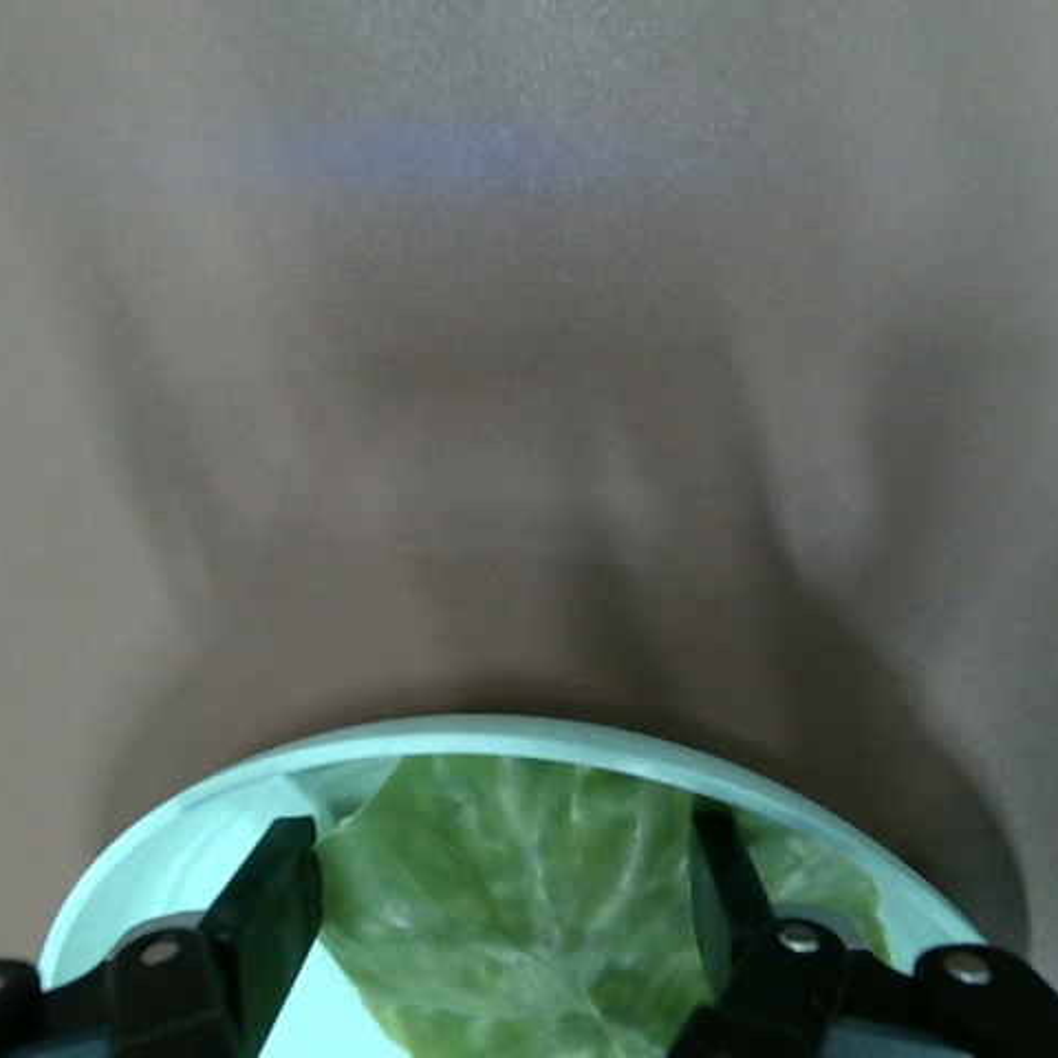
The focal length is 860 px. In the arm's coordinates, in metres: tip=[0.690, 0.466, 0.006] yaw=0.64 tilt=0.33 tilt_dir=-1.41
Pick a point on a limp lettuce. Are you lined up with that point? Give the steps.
Limp lettuce: at (508, 913)
Going straight down, the gripper lands at: (504, 843)
Gap right in the image ≈ 0.005 m
Gap up in the image ≈ 0.003 m
Image right, in the arm's axes = (cos(yaw), sin(yaw)) = (cos(0.64), sin(0.64)) = (0.802, 0.597)
Image up, in the arm's axes = (-sin(yaw), cos(yaw)) = (-0.597, 0.802)
Move = gap right × image right + gap up × image up = 0.005 × (0.802, 0.597) + 0.003 × (-0.597, 0.802) = (0.002, 0.005) m
Goal = tip + move = (0.690, 0.466) + (0.002, 0.005) = (0.692, 0.471) m
Length of the move = √(0.002² + 0.005²) = 0.005 m
Lined up (within 0.02 m)? 0.005 < 0.02, so yes
